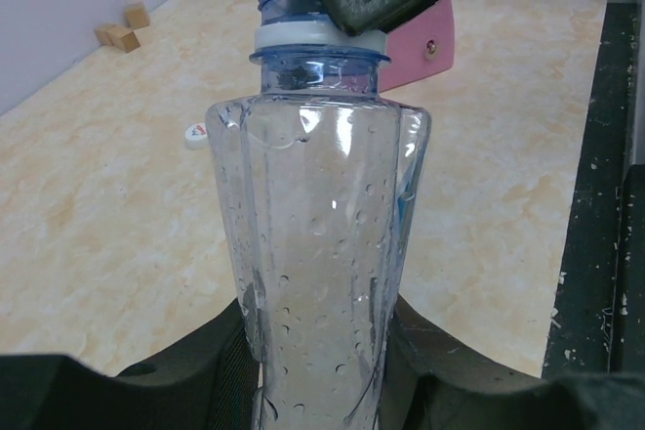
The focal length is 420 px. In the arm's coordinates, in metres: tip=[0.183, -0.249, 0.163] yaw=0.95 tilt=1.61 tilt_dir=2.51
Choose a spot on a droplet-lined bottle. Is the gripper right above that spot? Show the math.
Droplet-lined bottle: at (319, 146)
Going straight down, the gripper lands at: (319, 289)
Error right in the image: about 0.013 m
Error up in the image: about -0.019 m, after correcting for the viewing angle (in raw pixels, the point is above the landing spot)
Image right, in the arm's axes = (cos(yaw), sin(yaw)) = (cos(0.95), sin(0.95)) = (0.582, 0.813)
Image up, in the arm's axes = (-sin(yaw), cos(yaw)) = (-0.813, 0.582)
Move = error right * image right + error up * image up = 0.013 * (0.582, 0.813) + (-0.019) * (-0.813, 0.582) = (0.023, 0.000) m
Target = tip + move = (0.183, -0.249) + (0.023, 0.000) = (0.206, -0.249) m
Length of the move = sqrt(0.023^2 + 0.000^2) = 0.023 m
Lined up (within 0.02 m)? 0.023 >= 0.02, so no
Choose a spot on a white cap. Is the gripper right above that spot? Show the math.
White cap: at (195, 136)
Going straight down, the gripper lands at: (319, 289)
Error right in the image: about -0.161 m
Error up in the image: about 0.310 m
Image right, in the arm's axes = (cos(yaw), sin(yaw)) = (cos(0.95), sin(0.95)) = (0.582, 0.813)
Image up, in the arm's axes = (-sin(yaw), cos(yaw)) = (-0.813, 0.582)
Move = error right * image right + error up * image up = -0.161 * (0.582, 0.813) + 0.310 * (-0.813, 0.582) = (-0.346, 0.050) m
Target = tip + move = (0.183, -0.249) + (-0.346, 0.050) = (-0.163, -0.199) m
Length of the move = sqrt((-0.346)^2 + 0.050^2) = 0.350 m
Lined up (within 0.02 m)? 0.350 >= 0.02, so no
